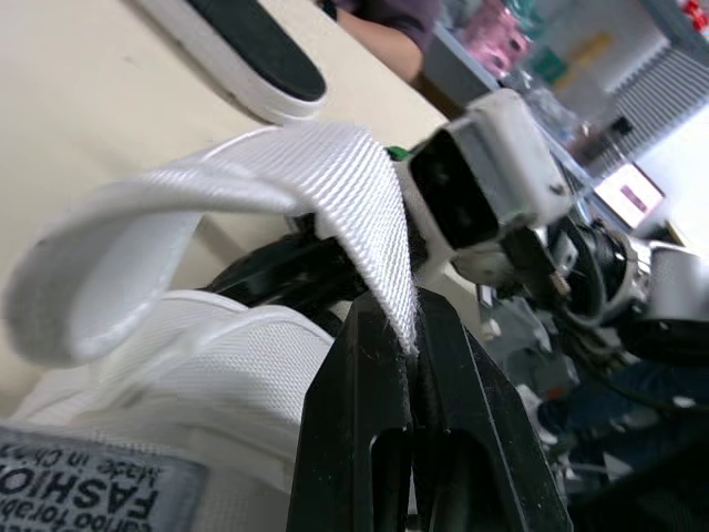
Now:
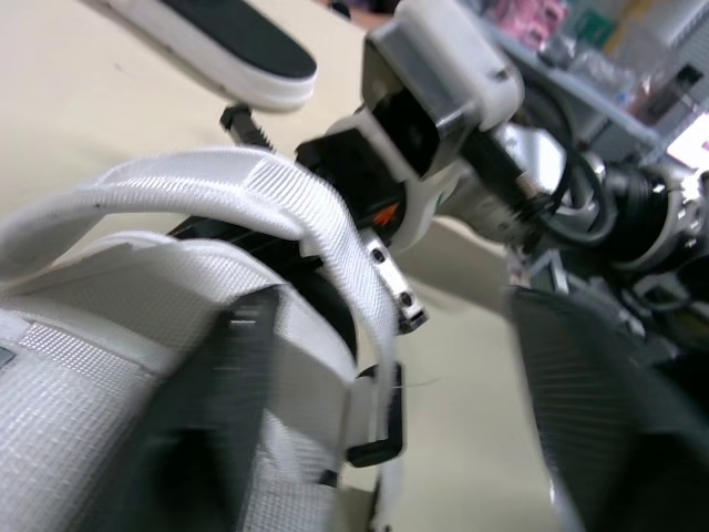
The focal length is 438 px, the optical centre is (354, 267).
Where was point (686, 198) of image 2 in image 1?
[641, 269]
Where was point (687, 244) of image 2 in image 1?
[634, 307]
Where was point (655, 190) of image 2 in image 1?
[617, 256]
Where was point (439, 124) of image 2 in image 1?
[501, 222]
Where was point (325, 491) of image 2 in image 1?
out of view
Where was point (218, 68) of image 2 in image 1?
[231, 74]
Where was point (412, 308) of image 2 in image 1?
hidden
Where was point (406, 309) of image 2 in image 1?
hidden
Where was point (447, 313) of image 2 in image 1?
hidden
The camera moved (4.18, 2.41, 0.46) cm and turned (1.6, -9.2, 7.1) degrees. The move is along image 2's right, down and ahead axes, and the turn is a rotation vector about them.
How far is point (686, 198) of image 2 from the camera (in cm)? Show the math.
Same point in image 1: (641, 269)
Lens distortion: small
With the camera's turn undone = (641, 269) rotated by (-1.6, 9.2, -7.1) degrees = (752, 237)
Parallax in x = 752 - 686 = 66 px
Pixels from centre = 752 - 354 = 398 px
Depth = (focal length × move right - pixels from centre × move ahead) / parallax = (438 × 4.18 - 398 × 0.46) / 66 = (1830.84 - 183.08) / 66 = 1647.76 / 66 = 25.0 cm
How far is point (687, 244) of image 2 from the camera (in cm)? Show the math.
Same point in image 1: (634, 307)
Lens distortion: small
With the camera's turn undone = (634, 307) rotated by (-1.6, 9.2, -7.1) degrees = (750, 281)
Parallax in x = 750 - 687 = 63 px
Pixels from centre = 750 - 354 = 396 px
Depth = (focal length × move right - pixels from centre × move ahead) / parallax = (438 × 4.18 - 396 × 0.46) / 63 = (1830.84 - 182.16) / 63 = 1648.68 / 63 = 26.2 cm
